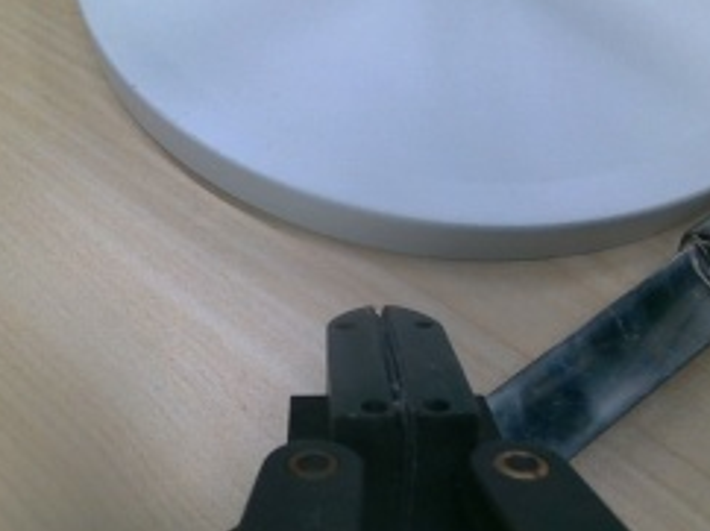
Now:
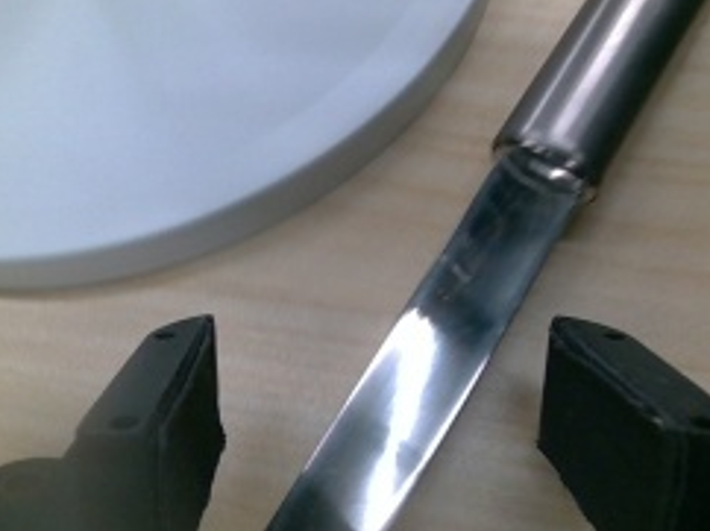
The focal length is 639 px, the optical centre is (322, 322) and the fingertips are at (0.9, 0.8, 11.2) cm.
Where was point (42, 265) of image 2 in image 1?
[293, 198]
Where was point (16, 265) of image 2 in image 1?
[269, 187]
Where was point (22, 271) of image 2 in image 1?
[271, 195]
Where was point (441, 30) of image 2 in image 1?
out of view
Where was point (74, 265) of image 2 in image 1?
[320, 211]
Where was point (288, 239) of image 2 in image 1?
[511, 279]
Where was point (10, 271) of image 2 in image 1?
[262, 190]
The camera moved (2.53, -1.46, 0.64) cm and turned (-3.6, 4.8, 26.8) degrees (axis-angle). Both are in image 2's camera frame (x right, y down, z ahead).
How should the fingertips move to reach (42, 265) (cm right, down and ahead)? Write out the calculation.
Match in image 1: (293, 198)
Lens distortion: small
Without the rotation = (293, 198) rotated by (3.6, -4.8, -26.8) degrees = (177, 195)
Shift in x = 177 - 42 = 135 px
Pixels from centre = 177 - 322 = -145 px
Depth = (focal length · move right - pixels from centre · move ahead) / shift = (639 · 2.53 - (-145) · 0.64) / 135 = (1616.67 - (-92.8)) / 135 = 1709.47 / 135 = 12.7 cm
Right of the camera = (x - centre x) · depth / focal length = (42 - 322) · 12.7 / 639 = -5.6 cm
Down from the camera = (y - centre y) · depth / focal length = (265 - 322) · 12.7 / 639 = -1.1 cm
Offset = (right, down, depth) - fingertips = (-5.6, -1.1, 12.7) - (0.9, 0.8, 11.2) = (-6.5, -1.9, 1.5) cm
Between the fingers? no
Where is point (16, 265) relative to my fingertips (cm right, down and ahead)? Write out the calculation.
Match in image 1: (269, 187)
Lens distortion: small
Without the rotation = (269, 187) rotated by (3.6, -4.8, -26.8) degrees = (149, 196)
Shift in x = 149 - 16 = 133 px
Pixels from centre = 149 - 322 = -173 px
Depth = (focal length · move right - pixels from centre · move ahead) / shift = (639 · 2.53 - (-173) · 0.64) / 133 = (1616.67 - (-110.72)) / 133 = 1727.39 / 133 = 13.0 cm
Right of the camera = (x - centre x) · depth / focal length = (16 - 322) · 13.0 / 639 = -6.2 cm
Down from the camera = (y - centre y) · depth / focal length = (265 - 322) · 13.0 / 639 = -1.2 cm
Offset = (right, down, depth) - fingertips = (-6.2, -1.2, 13.0) - (0.9, 0.8, 11.2) = (-7.1, -2.0, 1.8) cm
Between the fingers? no
